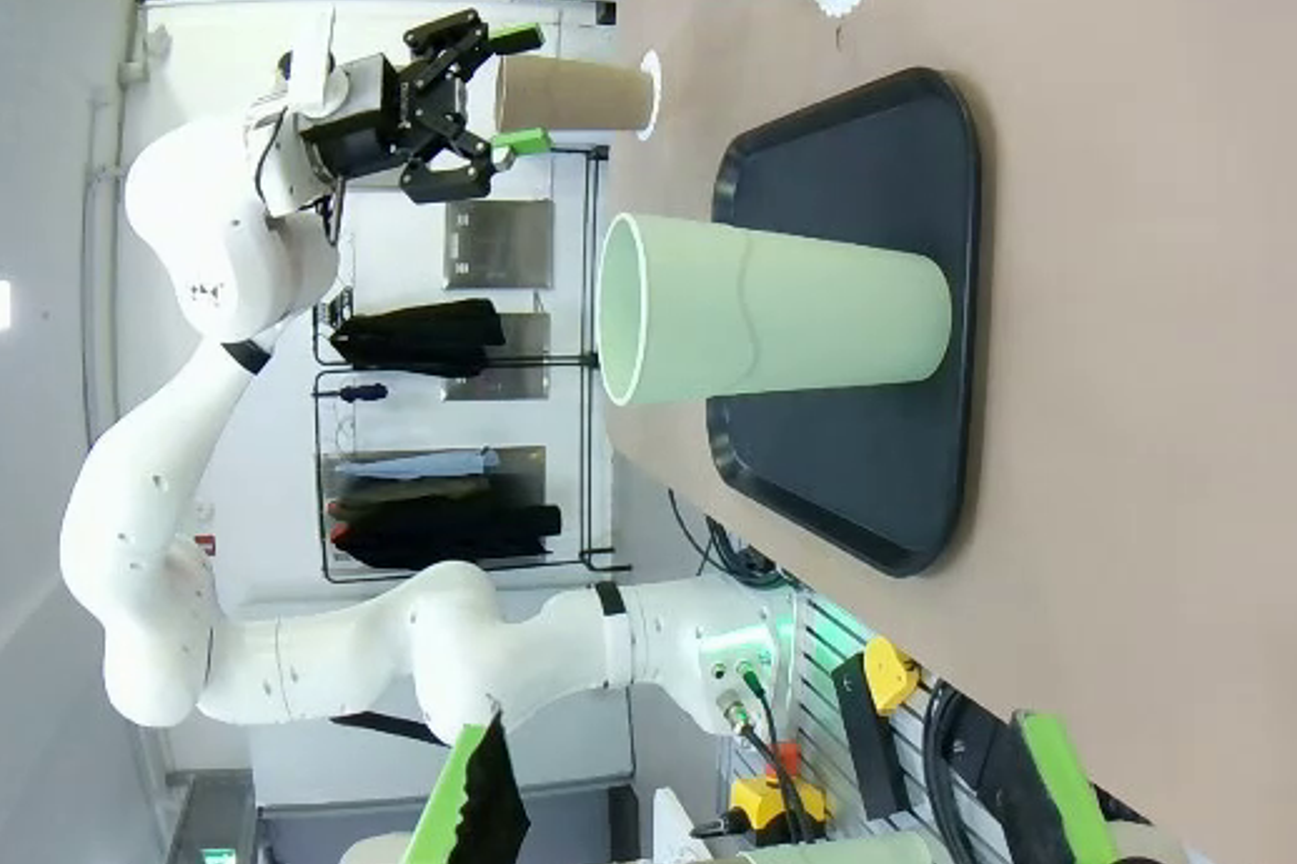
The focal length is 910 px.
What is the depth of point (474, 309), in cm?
382.3
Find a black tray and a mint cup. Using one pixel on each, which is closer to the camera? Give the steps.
Black tray: pixel (877, 164), depth ≈ 48.2 cm
Mint cup: pixel (712, 311), depth ≈ 37.4 cm
Depths: 37.4 < 48.2
Closer: mint cup
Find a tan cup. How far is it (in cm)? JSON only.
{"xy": [544, 93], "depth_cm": 83.1}
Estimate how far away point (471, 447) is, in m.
4.025
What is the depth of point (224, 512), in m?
3.703
